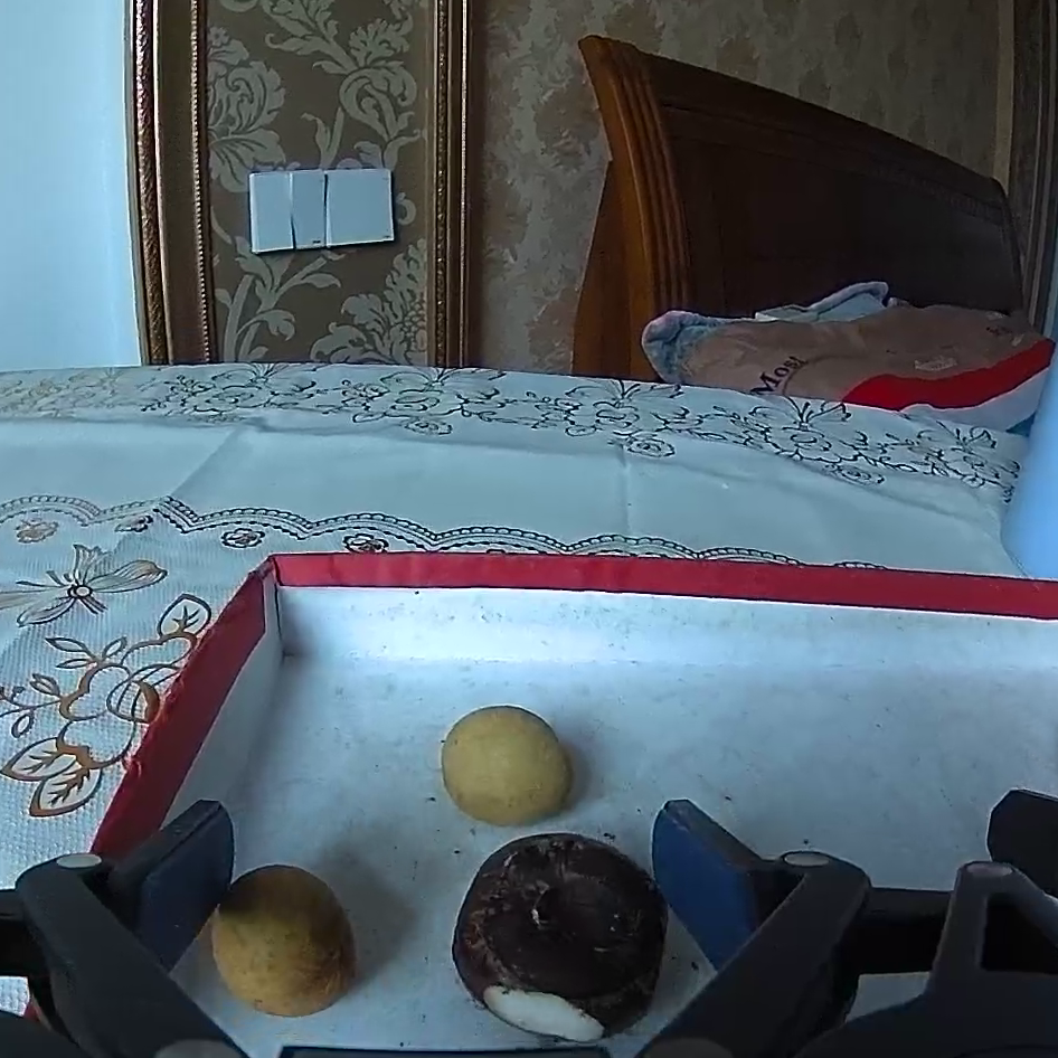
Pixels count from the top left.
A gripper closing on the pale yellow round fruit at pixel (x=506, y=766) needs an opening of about 3 centimeters.
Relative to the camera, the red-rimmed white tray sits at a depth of 23 centimeters.
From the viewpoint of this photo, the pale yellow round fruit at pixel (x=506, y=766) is 19 centimeters away.
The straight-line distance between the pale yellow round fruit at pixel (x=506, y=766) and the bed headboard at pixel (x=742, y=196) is 125 centimeters.
